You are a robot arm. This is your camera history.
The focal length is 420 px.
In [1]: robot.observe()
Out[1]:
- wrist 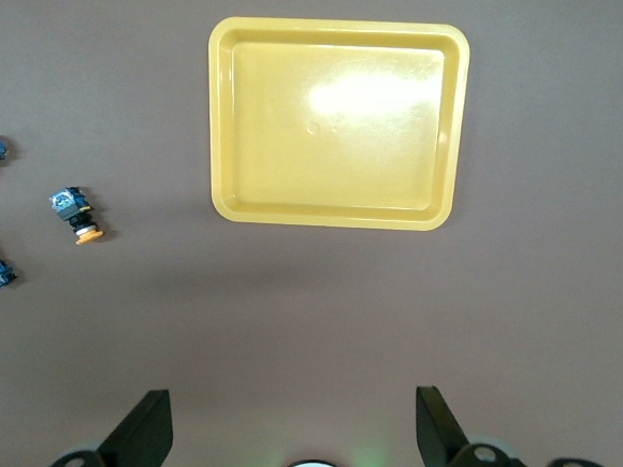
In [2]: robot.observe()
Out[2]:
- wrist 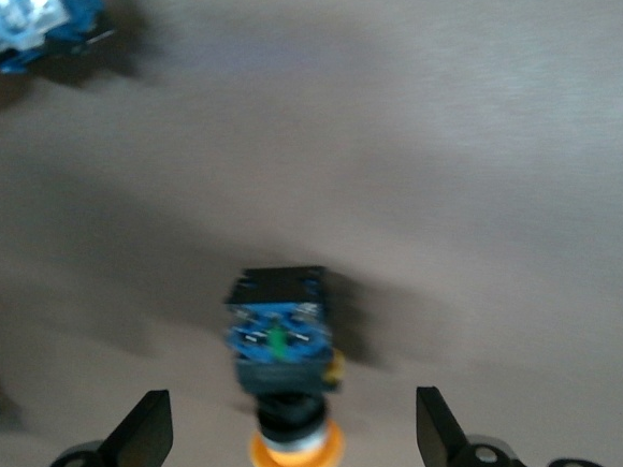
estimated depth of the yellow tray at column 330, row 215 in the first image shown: 58 cm
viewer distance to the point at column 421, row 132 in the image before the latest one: 57 cm
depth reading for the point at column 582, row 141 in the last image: 14 cm
